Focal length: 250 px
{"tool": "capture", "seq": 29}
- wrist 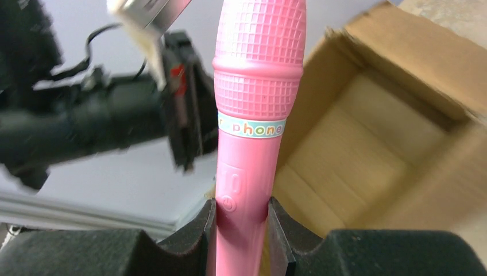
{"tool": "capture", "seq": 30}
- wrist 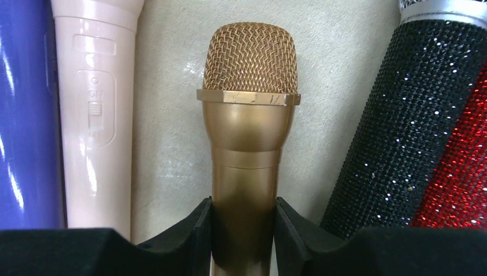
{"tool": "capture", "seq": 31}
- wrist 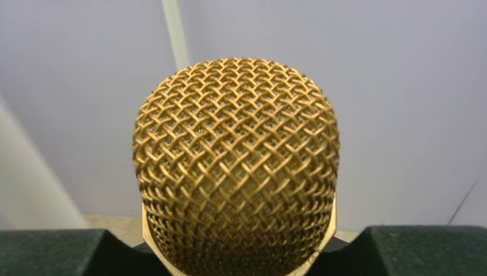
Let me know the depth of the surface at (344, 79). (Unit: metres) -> 0.463 metres
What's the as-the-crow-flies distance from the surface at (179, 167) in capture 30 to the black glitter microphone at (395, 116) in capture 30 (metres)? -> 0.122 metres
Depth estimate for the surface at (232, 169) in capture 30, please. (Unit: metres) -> 0.108 metres
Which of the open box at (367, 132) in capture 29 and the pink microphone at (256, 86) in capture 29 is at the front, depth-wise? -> the pink microphone
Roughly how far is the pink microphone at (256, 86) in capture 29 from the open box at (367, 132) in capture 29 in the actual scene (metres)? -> 0.271 metres
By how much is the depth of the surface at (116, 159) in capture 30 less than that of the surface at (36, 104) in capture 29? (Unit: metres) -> 0.034 metres
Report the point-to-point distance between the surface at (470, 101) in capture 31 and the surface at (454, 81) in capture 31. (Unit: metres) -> 0.057 metres
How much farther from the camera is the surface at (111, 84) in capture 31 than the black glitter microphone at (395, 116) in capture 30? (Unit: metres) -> 0.419 metres
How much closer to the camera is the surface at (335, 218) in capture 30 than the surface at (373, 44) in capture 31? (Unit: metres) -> 0.293 metres
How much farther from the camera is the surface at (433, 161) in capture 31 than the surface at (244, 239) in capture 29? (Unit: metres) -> 0.394 metres
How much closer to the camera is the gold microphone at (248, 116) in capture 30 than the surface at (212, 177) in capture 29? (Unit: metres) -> 0.538 metres
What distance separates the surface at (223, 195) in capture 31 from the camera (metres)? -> 0.059 metres
